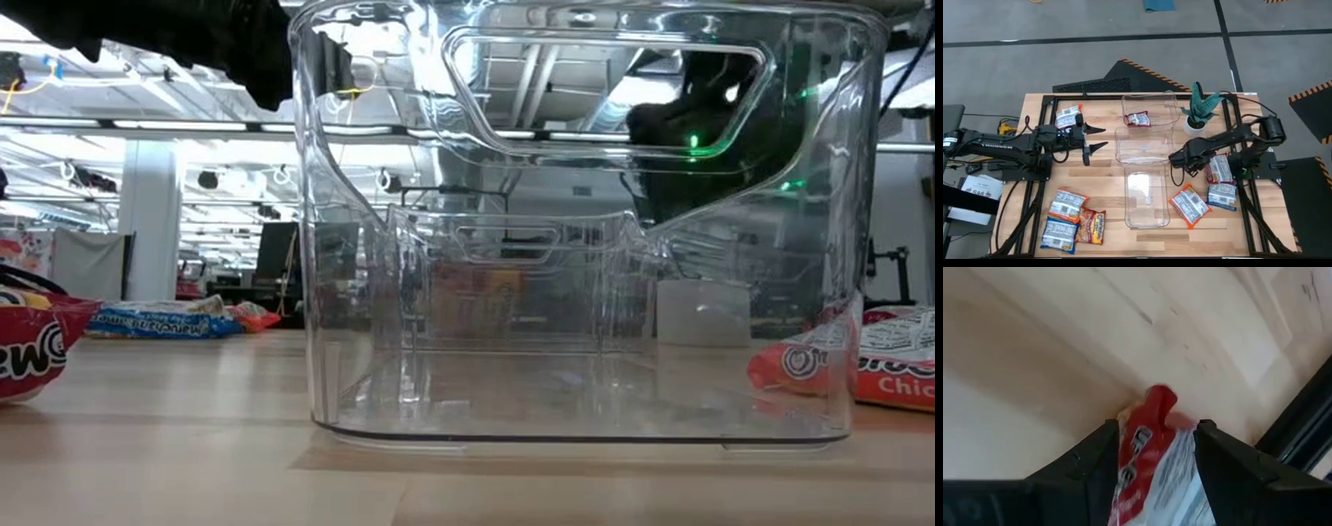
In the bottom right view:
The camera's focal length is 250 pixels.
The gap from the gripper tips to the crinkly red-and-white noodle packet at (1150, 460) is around 1.3 cm.
